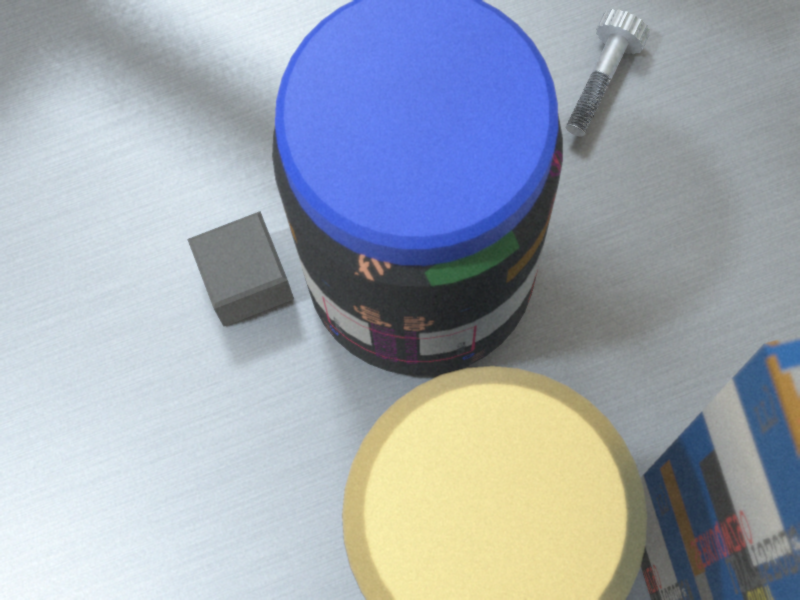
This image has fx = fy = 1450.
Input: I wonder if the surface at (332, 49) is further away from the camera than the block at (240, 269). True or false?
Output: false
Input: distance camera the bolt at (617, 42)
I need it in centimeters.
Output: 40.7 cm
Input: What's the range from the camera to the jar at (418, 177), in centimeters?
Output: 28.9 cm
